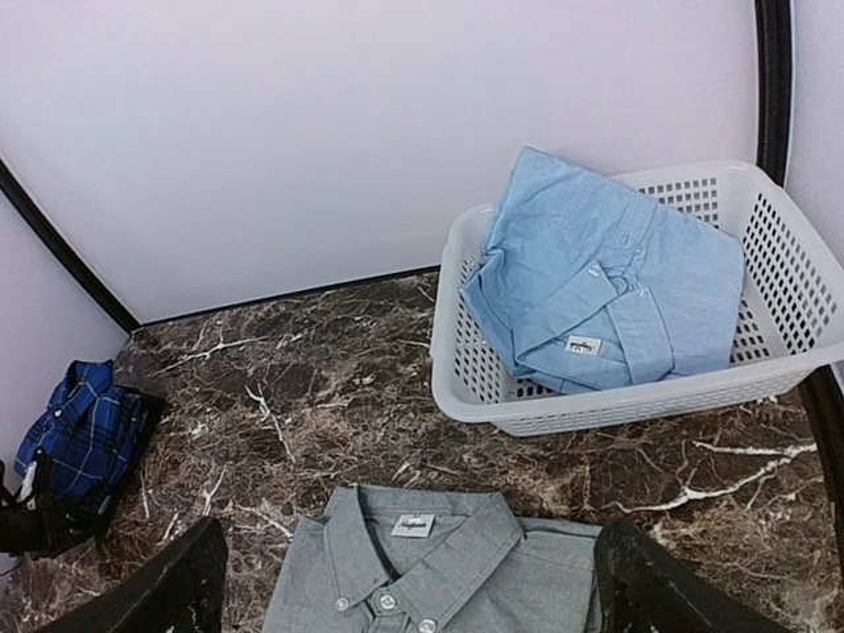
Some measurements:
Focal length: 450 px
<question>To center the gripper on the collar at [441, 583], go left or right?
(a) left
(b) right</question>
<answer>(b) right</answer>
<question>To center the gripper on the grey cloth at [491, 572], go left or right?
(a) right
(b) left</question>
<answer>(a) right</answer>
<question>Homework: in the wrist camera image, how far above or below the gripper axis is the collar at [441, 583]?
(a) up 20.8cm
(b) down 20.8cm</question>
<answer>(b) down 20.8cm</answer>
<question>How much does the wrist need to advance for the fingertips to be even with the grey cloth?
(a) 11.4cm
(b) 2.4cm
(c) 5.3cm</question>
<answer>(a) 11.4cm</answer>
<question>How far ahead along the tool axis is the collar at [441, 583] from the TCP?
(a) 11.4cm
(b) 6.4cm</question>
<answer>(a) 11.4cm</answer>
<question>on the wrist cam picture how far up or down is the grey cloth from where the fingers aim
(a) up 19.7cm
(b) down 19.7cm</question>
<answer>(b) down 19.7cm</answer>
